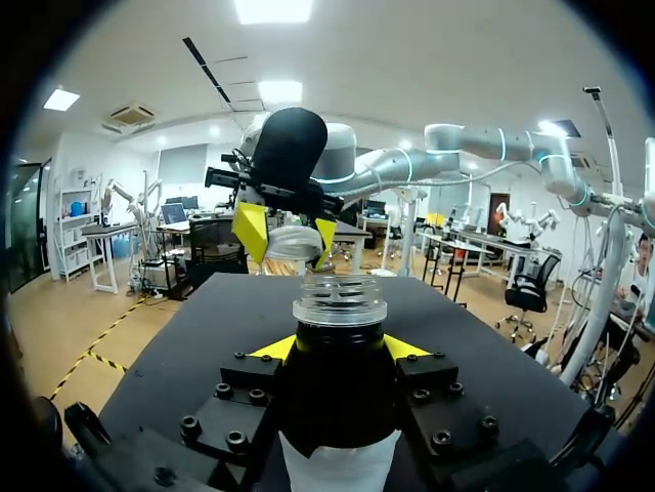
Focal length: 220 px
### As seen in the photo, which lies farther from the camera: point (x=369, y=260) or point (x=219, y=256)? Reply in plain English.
Of point (x=369, y=260) and point (x=219, y=256), the camera is farther from point (x=369, y=260).

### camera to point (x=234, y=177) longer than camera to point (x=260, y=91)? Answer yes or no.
No

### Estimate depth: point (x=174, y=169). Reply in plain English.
From where the picture was taken, point (x=174, y=169) is about 3.36 m away.

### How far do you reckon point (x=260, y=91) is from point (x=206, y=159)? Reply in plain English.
The distance separating point (x=260, y=91) and point (x=206, y=159) is roughly 2.21 m.

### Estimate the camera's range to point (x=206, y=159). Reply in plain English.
Looking through the camera, point (x=206, y=159) is about 3.48 m away.

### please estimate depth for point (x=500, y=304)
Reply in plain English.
Point (x=500, y=304) lies at roughly 2.32 m from the camera.

